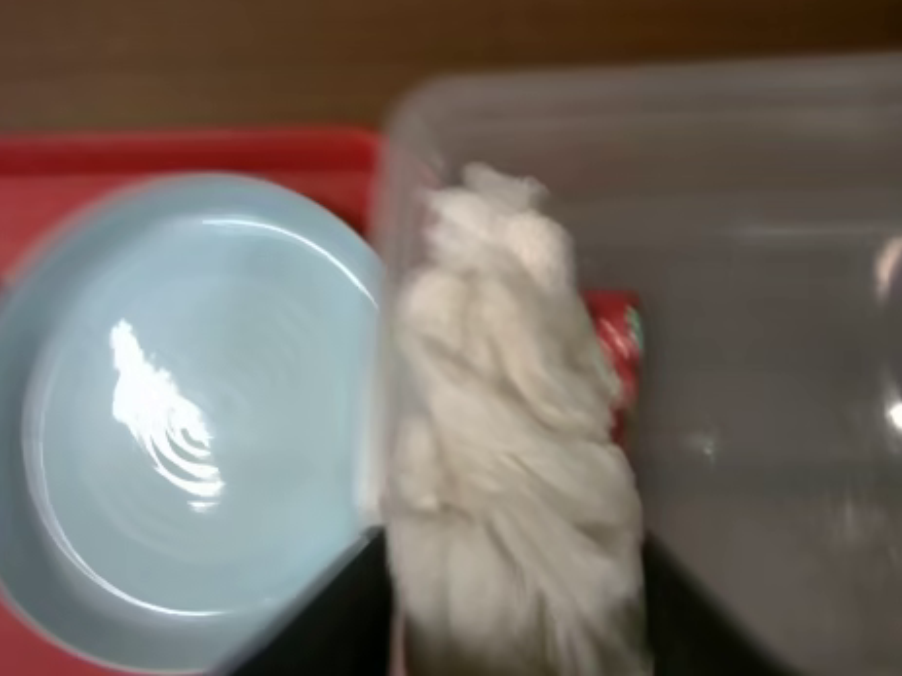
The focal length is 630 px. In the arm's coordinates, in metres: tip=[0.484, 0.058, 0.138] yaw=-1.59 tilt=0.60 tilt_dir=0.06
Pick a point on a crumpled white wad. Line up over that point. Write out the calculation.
Crumpled white wad: pixel (515, 460)
Going straight down, the gripper lands at: (506, 555)
Offset right in the picture ≈ 0.002 m
Offset up in the picture ≈ 0.015 m
Picture right, in the arm's axes = (cos(yaw), sin(yaw)) = (cos(-1.59), sin(-1.59)) = (-0.019, -1.000)
Picture up, in the arm's axes = (-sin(yaw), cos(yaw)) = (1.000, -0.019)
Move = offset right × picture right + offset up × picture up = 0.002 × (-0.019, -1.000) + 0.015 × (1.000, -0.019) = (0.015, -0.002) m
Target = tip + move = (0.484, 0.058) + (0.015, -0.002) = (0.499, 0.056) m
Distance to move = √(0.015² + (-0.002)²) = 0.015 m
Lined up before the move (within 0.02 m)? 0.015 < 0.02, so yes
